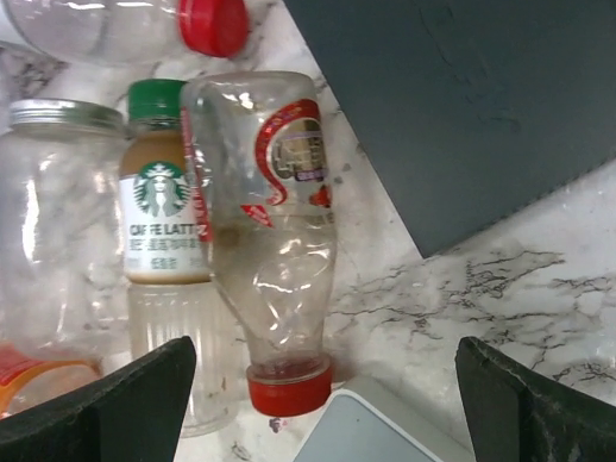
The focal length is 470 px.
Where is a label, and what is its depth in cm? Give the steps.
Location: (164, 254)
Opposite edges: (159, 161), (167, 283)
Size in pixels = √((167 − 159)² + (283 − 161)²) = 122 px
Physical size ≈ 5.4 cm
Depth = focal length × physical size / size in pixels = 470 × 5.4 / 122 = 20.8 cm
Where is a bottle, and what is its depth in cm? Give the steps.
Location: (255, 126)
Opposite edges: (245, 73), (292, 415)
Size in pixels = √((292 − 245)² + (415 − 73)²) = 345 px
Physical size ≈ 14.4 cm
Depth = focal length × physical size / size in pixels = 470 × 14.4 / 345 = 19.6 cm
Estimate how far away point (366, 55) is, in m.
0.187
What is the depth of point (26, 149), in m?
0.226
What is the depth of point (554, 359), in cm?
19.7
